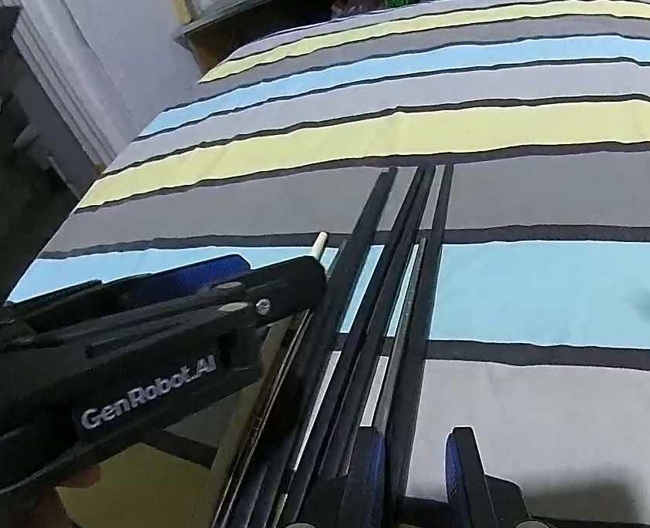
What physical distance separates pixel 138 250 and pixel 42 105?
1.778m

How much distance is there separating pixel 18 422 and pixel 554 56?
0.318 meters

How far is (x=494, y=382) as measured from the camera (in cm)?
12.9

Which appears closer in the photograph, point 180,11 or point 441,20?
point 441,20

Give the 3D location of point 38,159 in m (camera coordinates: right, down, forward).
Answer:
(-1.634, -0.625, 2.290)

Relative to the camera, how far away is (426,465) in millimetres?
120

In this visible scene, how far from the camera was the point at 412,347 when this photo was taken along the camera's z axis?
0.149m

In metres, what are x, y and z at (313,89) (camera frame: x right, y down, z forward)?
(-0.013, -0.134, 0.347)

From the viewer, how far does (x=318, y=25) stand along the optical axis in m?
0.506

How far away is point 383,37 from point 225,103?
0.150 meters

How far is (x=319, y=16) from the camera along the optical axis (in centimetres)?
124.7

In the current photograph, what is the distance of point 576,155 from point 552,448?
0.436ft

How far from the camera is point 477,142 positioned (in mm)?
216

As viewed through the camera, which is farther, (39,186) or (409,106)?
(39,186)

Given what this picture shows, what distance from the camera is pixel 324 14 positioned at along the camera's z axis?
123.5 cm

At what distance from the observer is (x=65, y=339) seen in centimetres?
8.9

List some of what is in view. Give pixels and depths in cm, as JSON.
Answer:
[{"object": "black chopsticks", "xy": [391, 270], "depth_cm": 17.8}]

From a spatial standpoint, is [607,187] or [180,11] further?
[180,11]
